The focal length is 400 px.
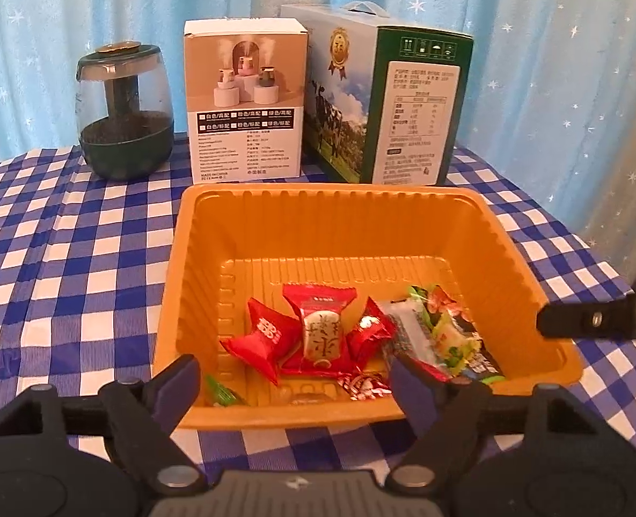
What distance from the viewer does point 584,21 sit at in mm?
583

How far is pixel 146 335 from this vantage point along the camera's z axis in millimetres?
284

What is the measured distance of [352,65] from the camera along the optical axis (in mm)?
378

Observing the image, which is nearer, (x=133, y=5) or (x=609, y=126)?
(x=133, y=5)

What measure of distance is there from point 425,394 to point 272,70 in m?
0.389

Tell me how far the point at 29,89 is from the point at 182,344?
76.4 centimetres

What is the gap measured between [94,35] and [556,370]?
0.810 meters

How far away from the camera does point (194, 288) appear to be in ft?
0.859

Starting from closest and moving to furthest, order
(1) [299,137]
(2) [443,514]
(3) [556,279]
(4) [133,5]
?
(2) [443,514] → (3) [556,279] → (1) [299,137] → (4) [133,5]

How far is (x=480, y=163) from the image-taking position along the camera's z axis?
57.4 centimetres

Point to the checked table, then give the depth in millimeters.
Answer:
(12, 257), 326 millimeters

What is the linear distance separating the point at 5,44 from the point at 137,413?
881 millimetres

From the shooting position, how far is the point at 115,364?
0.262m

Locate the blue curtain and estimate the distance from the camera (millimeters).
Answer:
(12,31), 519 millimeters

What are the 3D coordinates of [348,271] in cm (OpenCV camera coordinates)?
(2.7, 1.1, 35.9)

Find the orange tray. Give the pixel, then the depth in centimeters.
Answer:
(334, 225), 35.3 centimeters

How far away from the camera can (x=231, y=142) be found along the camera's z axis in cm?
43.9

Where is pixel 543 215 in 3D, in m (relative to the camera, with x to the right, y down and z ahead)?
(0.304, -0.058, 0.475)

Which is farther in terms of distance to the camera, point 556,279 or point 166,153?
point 166,153

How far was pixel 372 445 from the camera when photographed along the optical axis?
240 millimetres

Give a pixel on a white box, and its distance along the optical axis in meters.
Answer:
(245, 101), 0.413 meters
